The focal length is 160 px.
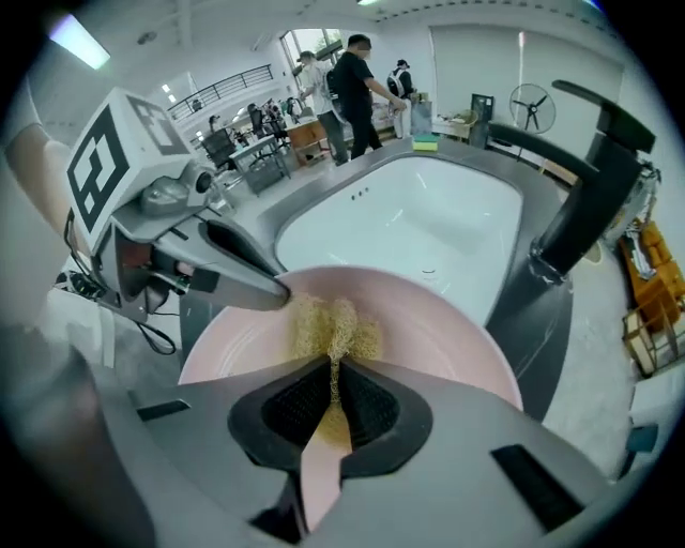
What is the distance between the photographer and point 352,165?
13.57 inches

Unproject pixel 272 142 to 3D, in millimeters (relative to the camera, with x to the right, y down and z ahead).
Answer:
(-1081, -2112, 2025)

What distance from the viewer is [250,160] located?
2329 mm

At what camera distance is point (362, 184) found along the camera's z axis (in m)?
0.318

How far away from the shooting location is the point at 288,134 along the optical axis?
2.148 metres

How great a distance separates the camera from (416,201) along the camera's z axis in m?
0.353

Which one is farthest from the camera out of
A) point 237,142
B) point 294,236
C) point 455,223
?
point 237,142

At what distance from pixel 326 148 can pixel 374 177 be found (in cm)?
321.5

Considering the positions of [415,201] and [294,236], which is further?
[415,201]

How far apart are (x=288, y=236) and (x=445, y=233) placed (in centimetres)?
32.3

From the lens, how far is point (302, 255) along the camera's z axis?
263 mm

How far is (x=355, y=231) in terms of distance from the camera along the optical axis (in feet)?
1.107

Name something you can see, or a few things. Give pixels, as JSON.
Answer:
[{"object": "yellow mesh sponge", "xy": [330, 326]}]

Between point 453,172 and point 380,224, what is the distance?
0.715 feet

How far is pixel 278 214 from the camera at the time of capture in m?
0.283

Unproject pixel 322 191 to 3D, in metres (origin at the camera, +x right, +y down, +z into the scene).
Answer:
(-0.036, -0.169, 0.298)

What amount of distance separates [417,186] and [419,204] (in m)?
0.047
